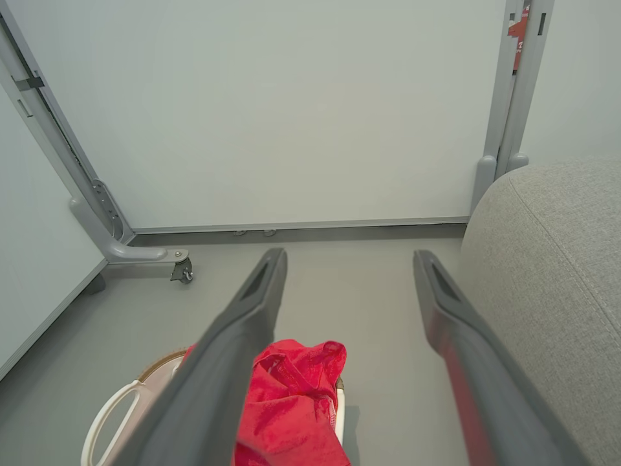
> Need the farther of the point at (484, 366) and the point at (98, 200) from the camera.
the point at (98, 200)
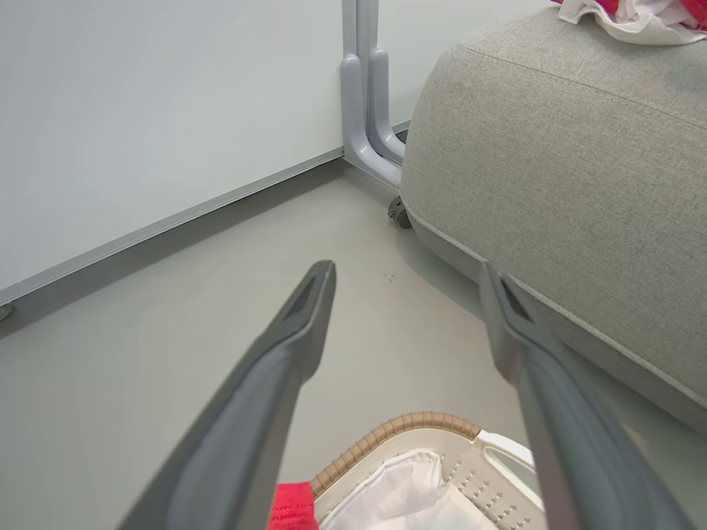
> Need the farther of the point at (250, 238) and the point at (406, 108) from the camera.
the point at (406, 108)
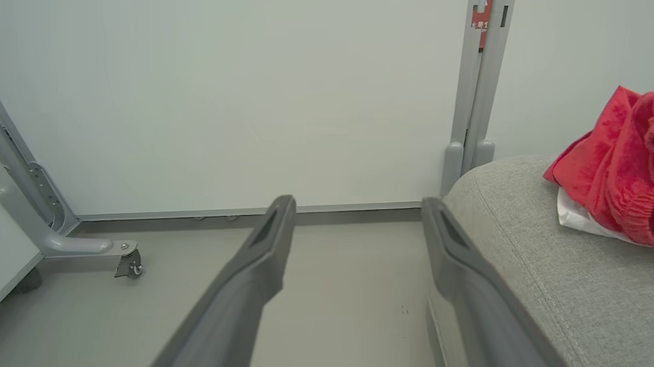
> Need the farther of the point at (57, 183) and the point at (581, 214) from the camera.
the point at (57, 183)
